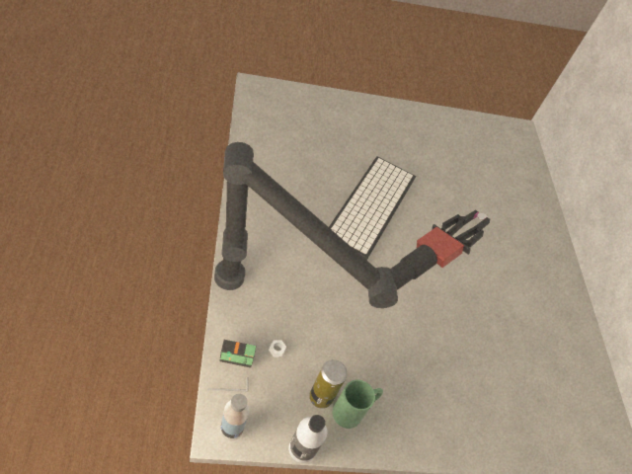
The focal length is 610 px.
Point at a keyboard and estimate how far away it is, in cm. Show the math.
Position in the image: (371, 205)
Edge pixels: (350, 193), (391, 218)
Apparent size = √((391 − 350)² + (218 − 193)²) = 48 px
Actual size ≈ 12.9 cm
Distance = focal length × actual size ÷ apparent size = 610 × 12.9 ÷ 48 = 163.9 cm
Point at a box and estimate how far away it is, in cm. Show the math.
Position in the image: (237, 354)
Edge pixels: (221, 350), (253, 356)
Apparent size = √((253 − 221)² + (356 − 350)²) = 33 px
Actual size ≈ 6.8 cm
Distance = focal length × actual size ÷ apparent size = 610 × 6.8 ÷ 33 = 125.7 cm
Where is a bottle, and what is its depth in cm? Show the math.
Position in the image: (308, 438)
Edge pixels: (295, 432), (321, 444)
Apparent size = √((321 − 295)² + (444 − 432)²) = 29 px
Actual size ≈ 5.3 cm
Distance = focal length × actual size ÷ apparent size = 610 × 5.3 ÷ 29 = 111.5 cm
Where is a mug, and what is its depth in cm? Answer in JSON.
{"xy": [357, 399], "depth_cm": 131.0}
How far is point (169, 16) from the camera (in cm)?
348.4
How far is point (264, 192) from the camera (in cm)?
113.0
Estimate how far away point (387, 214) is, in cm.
165.9
